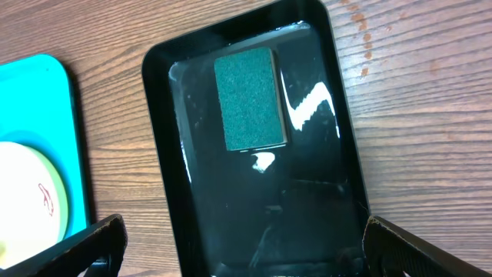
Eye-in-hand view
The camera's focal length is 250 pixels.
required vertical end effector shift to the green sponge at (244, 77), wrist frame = up: 0.025 m
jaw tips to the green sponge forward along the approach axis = 0.164 m
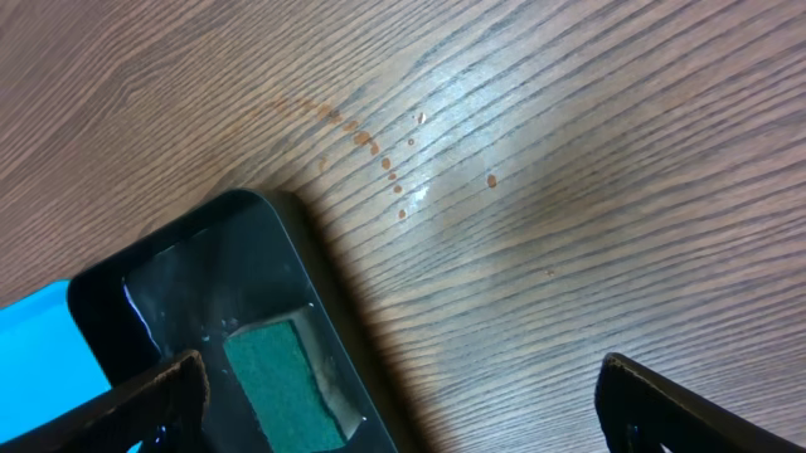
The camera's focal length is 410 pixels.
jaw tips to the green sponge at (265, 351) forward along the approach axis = 0.130 m
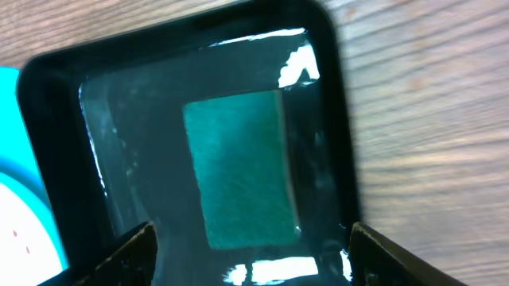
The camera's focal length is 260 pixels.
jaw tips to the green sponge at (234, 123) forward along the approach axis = 0.065 m
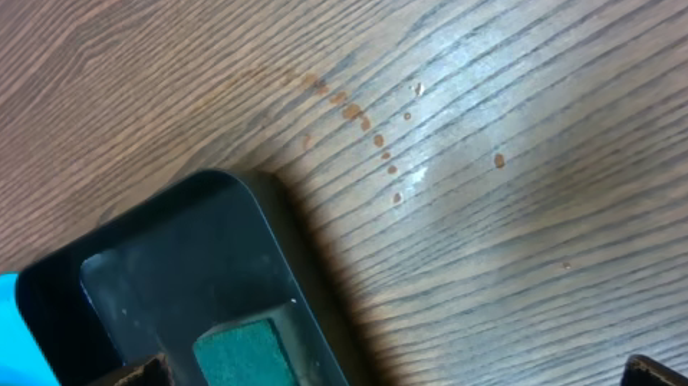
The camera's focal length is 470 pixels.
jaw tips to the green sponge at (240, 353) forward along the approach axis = 0.129 m
